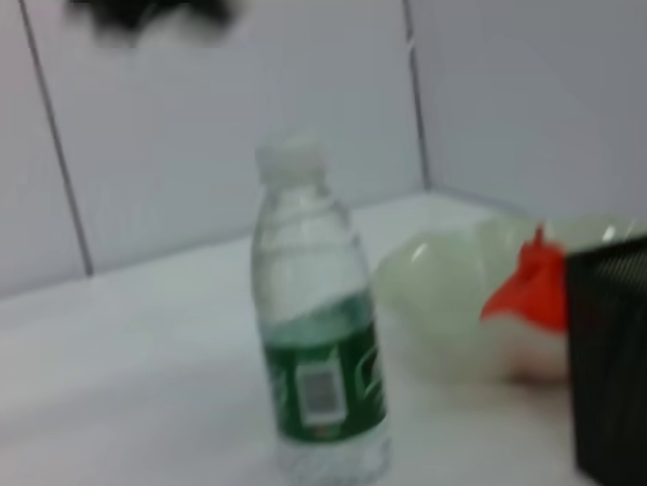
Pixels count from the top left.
Input: Need depth of the point at 213,289 from the camera. Answer in inches.
Output: It's about 31.0 inches away.
Input: Work out how far the fruit plate @ 445,284 is from the camera's viewpoint. Answer in inches.
Output: 24.4 inches, roughly.
Input: Please tell me the depth of the point at 262,255 as seen from the camera. Answer in inches.
Output: Depth: 16.2 inches.
Input: Which is the far one, the point at 217,315 or the point at 632,335?
Output: That would be the point at 217,315.
Input: Please tell me the depth of the point at 265,119 as seen from the camera. Answer in inches.
Output: 37.0 inches or so.
